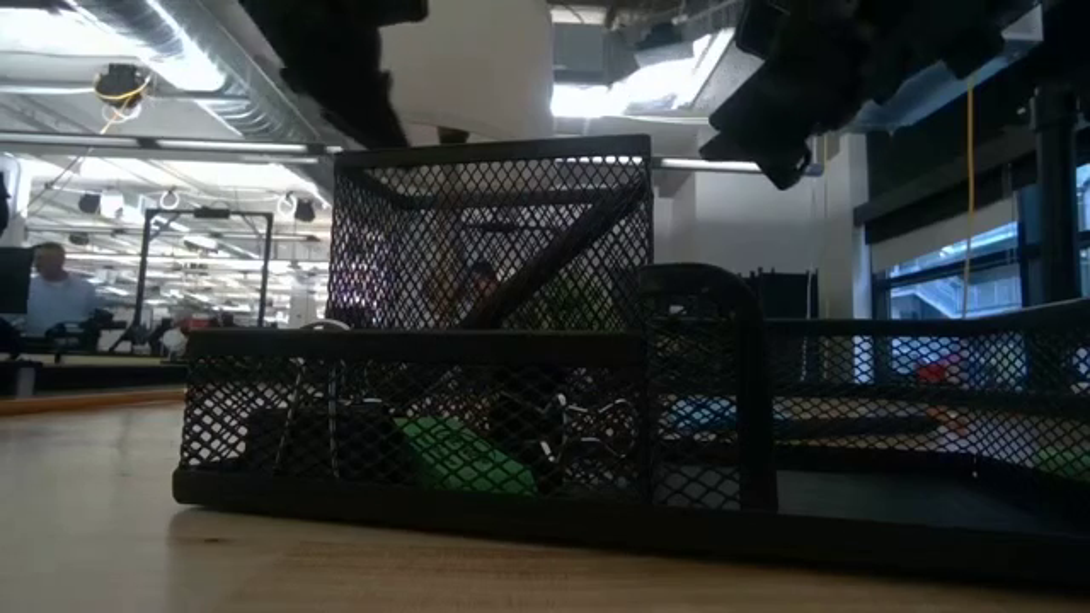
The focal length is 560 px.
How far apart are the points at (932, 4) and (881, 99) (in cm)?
6.1
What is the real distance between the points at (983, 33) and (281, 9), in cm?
44.1
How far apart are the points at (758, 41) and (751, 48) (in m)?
0.009
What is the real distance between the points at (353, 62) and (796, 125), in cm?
30.4
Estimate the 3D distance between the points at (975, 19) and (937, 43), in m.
0.033
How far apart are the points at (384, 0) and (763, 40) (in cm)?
26.9
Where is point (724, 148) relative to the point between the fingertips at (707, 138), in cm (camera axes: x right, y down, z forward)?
1.6, 0.3, 1.5
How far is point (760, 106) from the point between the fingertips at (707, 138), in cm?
3.7
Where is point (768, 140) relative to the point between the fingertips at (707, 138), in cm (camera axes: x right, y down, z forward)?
4.9, -0.5, 2.1
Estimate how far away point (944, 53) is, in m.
0.379
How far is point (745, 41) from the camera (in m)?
0.418
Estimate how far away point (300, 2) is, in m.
0.278
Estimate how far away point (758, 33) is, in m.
0.404
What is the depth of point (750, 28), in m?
0.406
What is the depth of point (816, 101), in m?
0.340
